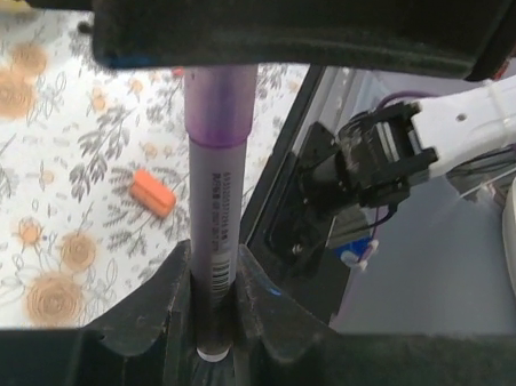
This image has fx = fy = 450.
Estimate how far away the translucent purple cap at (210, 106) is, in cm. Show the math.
True size: about 1.3 cm
Endpoints: (185, 106), (253, 106)
Size in the image = 253 - 185 = 68 px
Distance = focal length * true size / size in the image = 450 * 1.3 / 68 = 8.6 cm
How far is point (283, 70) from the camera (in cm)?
57.2
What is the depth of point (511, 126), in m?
0.364
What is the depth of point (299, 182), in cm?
50.0
